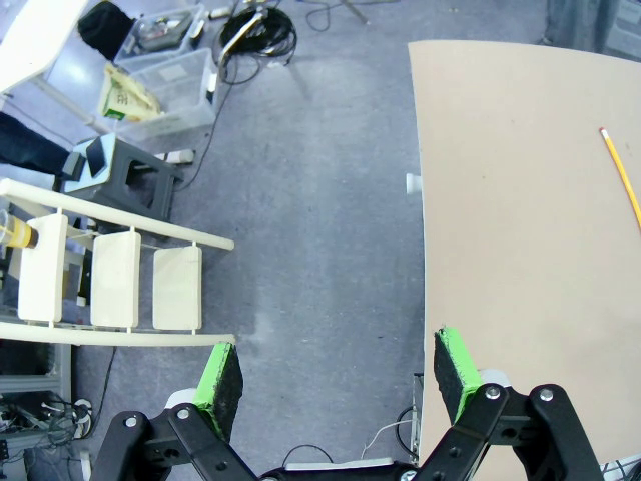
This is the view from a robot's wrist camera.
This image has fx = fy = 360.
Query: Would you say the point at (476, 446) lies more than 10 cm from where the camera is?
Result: No
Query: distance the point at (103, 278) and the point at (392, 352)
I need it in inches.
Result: Roughly 39.5 in in a straight line.
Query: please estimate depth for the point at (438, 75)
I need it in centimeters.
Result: I'd estimate 44.6 cm.
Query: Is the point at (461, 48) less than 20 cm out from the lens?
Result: No
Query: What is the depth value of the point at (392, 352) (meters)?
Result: Depth: 1.184 m.
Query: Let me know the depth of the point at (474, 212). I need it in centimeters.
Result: I'd estimate 40.1 cm.
